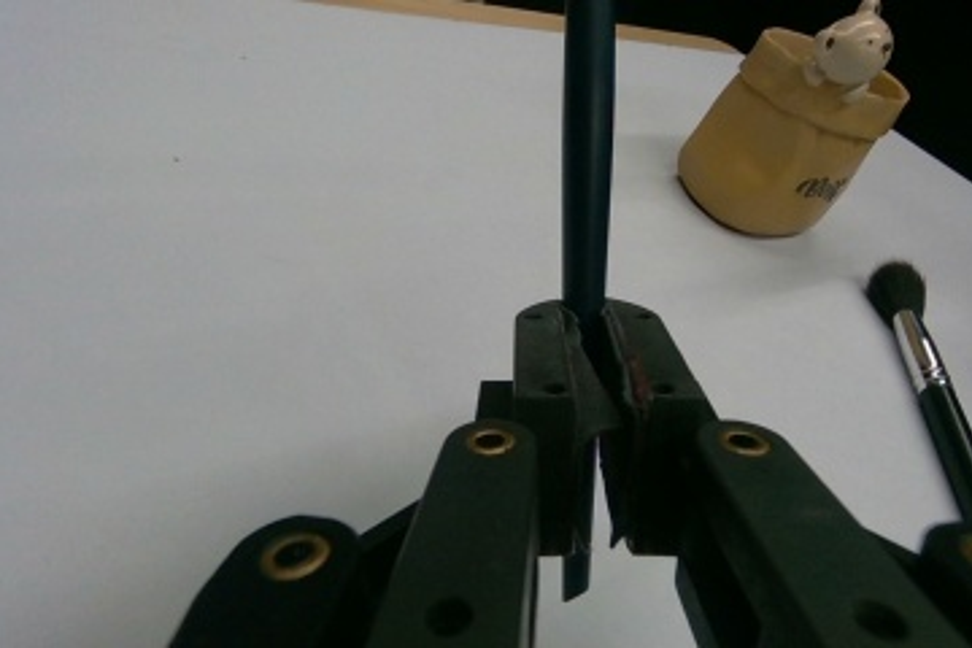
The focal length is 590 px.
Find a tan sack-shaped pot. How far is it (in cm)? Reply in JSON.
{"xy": [778, 141], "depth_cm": 26.1}
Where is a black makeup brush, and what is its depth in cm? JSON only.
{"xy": [895, 290], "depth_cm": 27.2}
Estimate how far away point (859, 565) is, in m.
0.05
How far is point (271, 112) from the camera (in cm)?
24.2
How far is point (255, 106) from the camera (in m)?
0.24
